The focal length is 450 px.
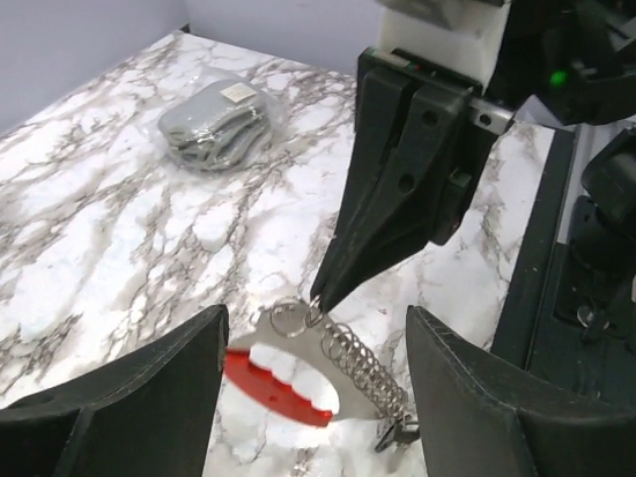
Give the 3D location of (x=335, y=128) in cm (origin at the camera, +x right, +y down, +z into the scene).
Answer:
(2.7, -16.0, 66.8)

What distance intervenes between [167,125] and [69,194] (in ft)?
0.484

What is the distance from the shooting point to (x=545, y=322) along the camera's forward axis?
441 mm

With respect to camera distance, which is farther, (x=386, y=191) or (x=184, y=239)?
(x=184, y=239)

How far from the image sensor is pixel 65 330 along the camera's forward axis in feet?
1.448

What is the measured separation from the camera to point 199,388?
0.389 feet

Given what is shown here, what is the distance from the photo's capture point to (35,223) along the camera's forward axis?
0.541 m

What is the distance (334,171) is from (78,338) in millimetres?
354

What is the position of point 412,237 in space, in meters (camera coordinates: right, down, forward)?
(0.055, -0.001, 0.263)

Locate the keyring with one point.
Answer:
(313, 315)

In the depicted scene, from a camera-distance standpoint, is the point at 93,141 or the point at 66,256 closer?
the point at 66,256

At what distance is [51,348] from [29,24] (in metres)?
0.488

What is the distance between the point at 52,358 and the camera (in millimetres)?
421

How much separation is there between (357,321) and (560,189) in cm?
33.9

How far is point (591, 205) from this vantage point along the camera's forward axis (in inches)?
20.65

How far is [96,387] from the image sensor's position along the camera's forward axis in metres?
0.082

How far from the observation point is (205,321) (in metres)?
0.127

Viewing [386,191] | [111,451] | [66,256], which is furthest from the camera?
[66,256]
